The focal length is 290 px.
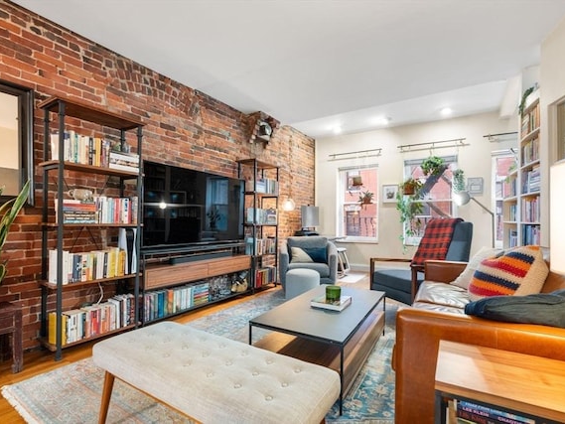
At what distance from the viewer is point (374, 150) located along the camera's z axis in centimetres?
559

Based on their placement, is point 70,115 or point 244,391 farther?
point 70,115

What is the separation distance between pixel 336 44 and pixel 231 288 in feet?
9.95

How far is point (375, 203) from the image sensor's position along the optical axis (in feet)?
18.4

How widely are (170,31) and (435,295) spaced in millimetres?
3068

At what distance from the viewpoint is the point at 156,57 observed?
9.38 ft

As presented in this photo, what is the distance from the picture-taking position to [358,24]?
231cm

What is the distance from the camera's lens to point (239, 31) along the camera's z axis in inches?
95.9

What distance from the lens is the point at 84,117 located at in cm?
251

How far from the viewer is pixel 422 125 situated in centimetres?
516

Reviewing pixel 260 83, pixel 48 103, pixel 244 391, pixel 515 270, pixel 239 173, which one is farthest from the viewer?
pixel 239 173

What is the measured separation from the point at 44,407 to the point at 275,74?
324cm

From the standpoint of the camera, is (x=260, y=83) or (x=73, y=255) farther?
(x=260, y=83)

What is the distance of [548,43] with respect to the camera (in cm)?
244

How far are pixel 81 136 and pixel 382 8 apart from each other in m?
2.51

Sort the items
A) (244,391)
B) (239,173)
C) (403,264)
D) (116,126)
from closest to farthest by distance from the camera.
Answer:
(244,391)
(116,126)
(239,173)
(403,264)

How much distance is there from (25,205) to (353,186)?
5035 millimetres

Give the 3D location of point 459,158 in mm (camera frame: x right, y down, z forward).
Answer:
(3066, -929, 4846)

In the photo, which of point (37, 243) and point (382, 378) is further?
point (37, 243)

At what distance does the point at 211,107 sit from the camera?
3.81 meters

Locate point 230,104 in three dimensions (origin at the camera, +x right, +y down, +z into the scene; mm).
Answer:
(-714, -1497, 4017)

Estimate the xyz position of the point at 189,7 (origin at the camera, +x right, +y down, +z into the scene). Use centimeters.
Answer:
(-70, -154, 218)

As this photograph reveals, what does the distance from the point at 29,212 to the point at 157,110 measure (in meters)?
1.55
